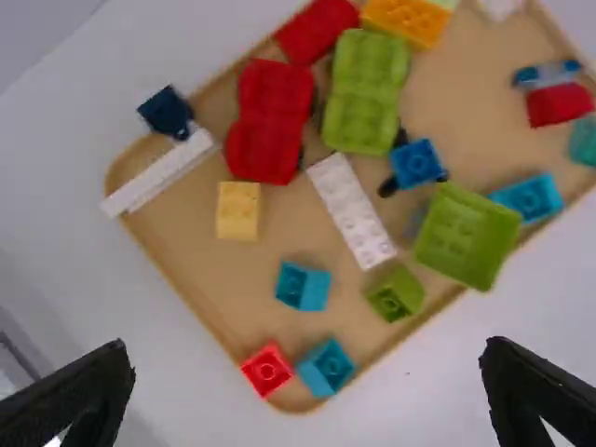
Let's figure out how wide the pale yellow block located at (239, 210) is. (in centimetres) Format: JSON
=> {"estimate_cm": 3.6}
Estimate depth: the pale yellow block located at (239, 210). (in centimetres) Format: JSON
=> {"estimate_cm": 28.8}
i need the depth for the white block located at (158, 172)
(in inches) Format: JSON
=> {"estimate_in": 10.5}
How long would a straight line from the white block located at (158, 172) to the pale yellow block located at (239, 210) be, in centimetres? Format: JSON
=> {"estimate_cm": 6.6}
